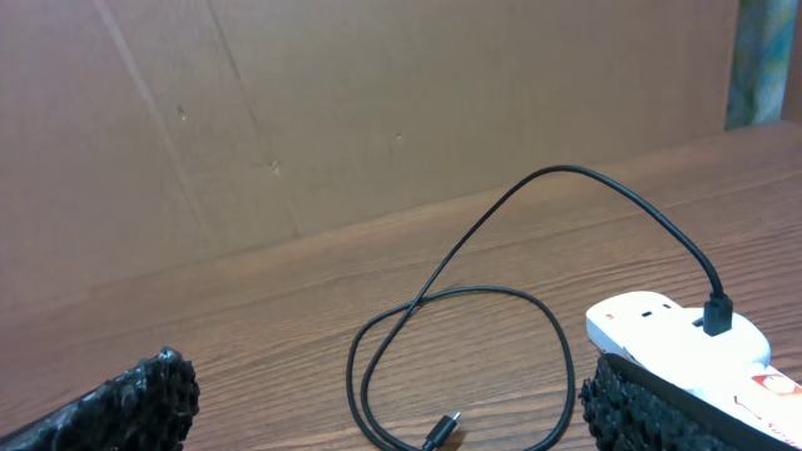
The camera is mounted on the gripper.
How far ahead of your fingertips is the black plug seen at (717, 323), counting only the way the gripper faces?
4.5 inches

Does the black plug seen at (717, 323) sit on the left-hand side of the gripper in this picture?
nope

